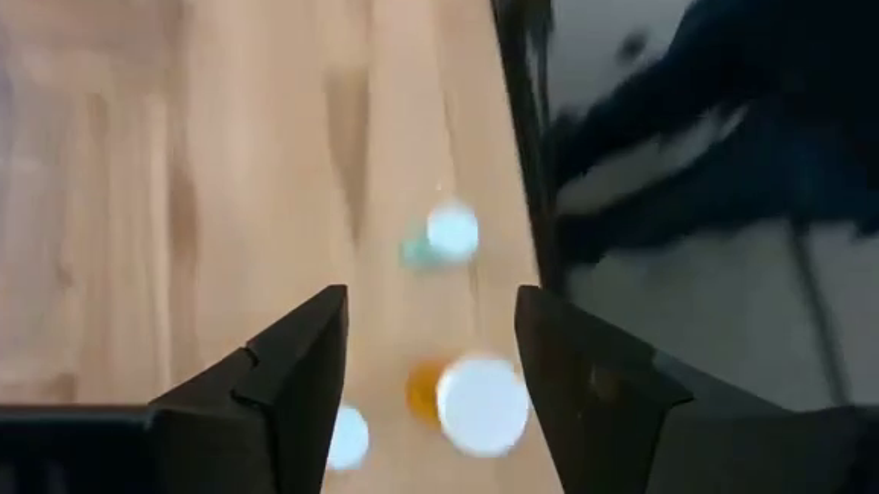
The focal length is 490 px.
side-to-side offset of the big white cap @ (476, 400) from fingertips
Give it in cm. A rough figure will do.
Close to 3 centimeters to the right.
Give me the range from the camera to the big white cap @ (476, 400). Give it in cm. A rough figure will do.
Roughly 23 centimeters.
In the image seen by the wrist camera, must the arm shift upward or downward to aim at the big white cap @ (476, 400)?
Camera frame says down.
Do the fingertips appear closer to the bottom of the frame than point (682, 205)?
Yes.
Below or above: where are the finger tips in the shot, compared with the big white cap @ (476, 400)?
In the shot, the finger tips are above the big white cap @ (476, 400).
